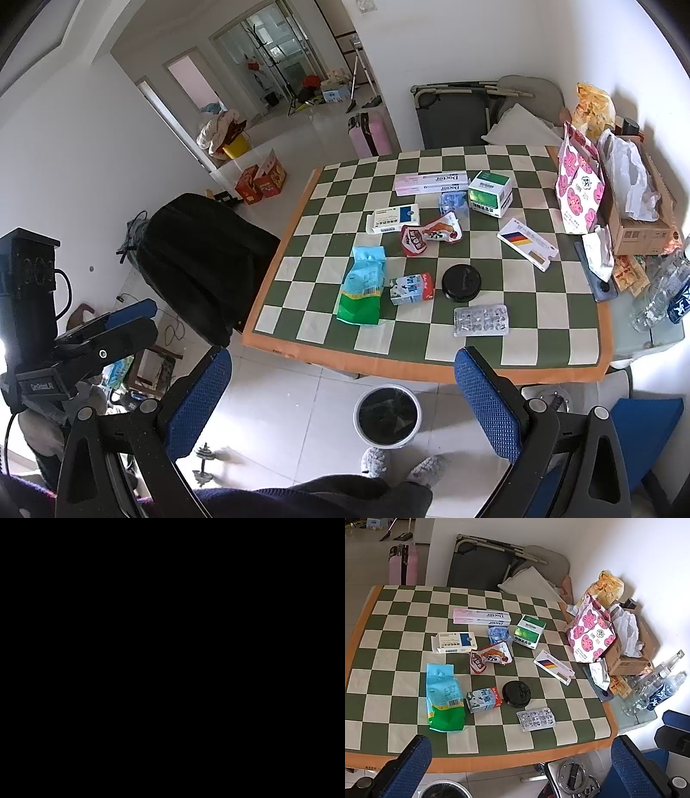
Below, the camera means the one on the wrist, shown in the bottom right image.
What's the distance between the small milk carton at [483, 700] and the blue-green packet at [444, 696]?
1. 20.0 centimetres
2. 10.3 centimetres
2
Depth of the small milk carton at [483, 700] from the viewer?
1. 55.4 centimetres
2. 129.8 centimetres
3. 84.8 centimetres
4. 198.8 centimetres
1
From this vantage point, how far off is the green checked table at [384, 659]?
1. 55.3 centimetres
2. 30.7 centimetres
1
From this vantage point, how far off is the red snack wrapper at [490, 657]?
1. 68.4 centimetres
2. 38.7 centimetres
1
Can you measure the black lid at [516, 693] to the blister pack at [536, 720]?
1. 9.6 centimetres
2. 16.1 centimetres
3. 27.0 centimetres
1
